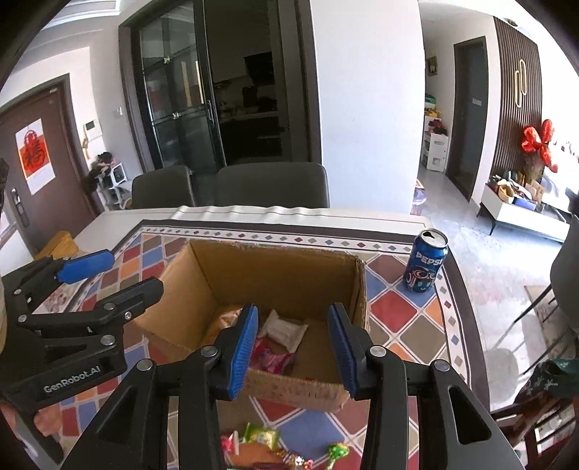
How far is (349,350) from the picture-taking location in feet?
0.261

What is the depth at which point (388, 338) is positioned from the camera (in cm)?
30.0

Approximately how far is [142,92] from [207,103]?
0.704m

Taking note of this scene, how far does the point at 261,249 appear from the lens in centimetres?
26.1

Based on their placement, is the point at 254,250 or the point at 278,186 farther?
the point at 278,186

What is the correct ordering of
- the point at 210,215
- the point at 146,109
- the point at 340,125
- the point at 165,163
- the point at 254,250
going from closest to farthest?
the point at 254,250
the point at 210,215
the point at 340,125
the point at 146,109
the point at 165,163

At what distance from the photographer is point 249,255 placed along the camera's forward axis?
0.890ft

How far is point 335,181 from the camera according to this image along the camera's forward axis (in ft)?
4.241

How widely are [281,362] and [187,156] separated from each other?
5.754ft

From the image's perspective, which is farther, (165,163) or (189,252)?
(165,163)

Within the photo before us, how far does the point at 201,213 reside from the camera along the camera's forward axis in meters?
0.657

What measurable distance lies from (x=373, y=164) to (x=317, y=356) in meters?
1.178

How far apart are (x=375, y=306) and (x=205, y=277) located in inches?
11.02

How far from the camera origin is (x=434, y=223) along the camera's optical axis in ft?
5.622

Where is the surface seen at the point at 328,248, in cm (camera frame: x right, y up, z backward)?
(7.7, 0.2, -47.5)

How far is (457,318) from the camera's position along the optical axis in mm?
297

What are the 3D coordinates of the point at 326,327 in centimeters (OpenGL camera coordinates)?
(5.0, -11.6, -31.5)

